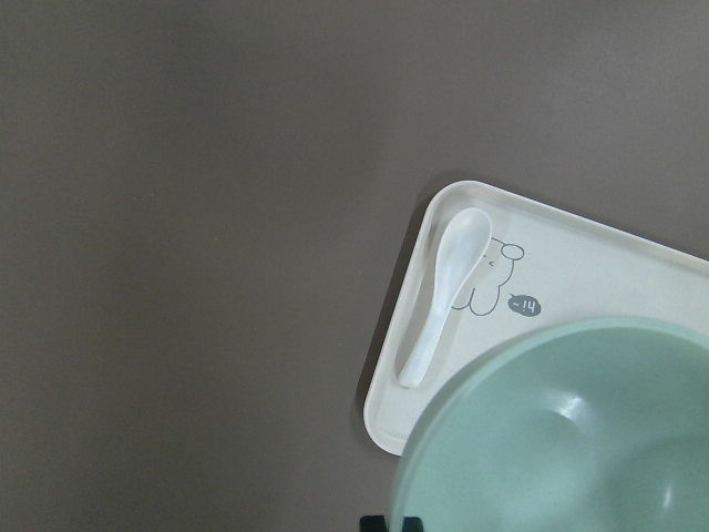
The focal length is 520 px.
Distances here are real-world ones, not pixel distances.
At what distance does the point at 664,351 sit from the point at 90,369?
0.368 m

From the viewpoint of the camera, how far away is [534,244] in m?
0.412

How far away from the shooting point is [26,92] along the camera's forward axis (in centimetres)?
36.2

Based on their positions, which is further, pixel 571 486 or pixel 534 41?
pixel 534 41

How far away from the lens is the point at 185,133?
37.6 centimetres

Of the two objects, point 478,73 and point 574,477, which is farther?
point 478,73

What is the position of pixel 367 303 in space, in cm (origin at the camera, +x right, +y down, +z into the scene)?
(0.9, 2.7, 40.1)

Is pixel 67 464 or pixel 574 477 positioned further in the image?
pixel 67 464

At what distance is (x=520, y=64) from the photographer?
1.313 feet

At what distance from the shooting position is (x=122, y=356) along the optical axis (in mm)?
383

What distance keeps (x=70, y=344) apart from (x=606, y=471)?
14.02 inches

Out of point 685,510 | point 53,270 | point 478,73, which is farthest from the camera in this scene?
point 478,73

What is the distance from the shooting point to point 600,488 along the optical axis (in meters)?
0.198

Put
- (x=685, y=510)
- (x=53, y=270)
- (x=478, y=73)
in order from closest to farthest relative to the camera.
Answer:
(x=685, y=510) → (x=53, y=270) → (x=478, y=73)

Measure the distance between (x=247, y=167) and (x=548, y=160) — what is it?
9.26 inches

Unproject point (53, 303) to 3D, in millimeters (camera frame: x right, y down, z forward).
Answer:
(-220, 25, 375)

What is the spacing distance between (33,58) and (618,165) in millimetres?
447

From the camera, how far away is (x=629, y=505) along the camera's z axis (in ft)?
0.642

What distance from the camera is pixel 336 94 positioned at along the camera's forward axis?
0.386 meters

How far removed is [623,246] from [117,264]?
39.5 centimetres

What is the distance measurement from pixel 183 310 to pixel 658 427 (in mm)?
311

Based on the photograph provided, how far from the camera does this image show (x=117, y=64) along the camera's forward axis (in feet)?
1.205

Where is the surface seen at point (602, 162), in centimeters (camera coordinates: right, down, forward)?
(19.9, -8.6, 41.4)
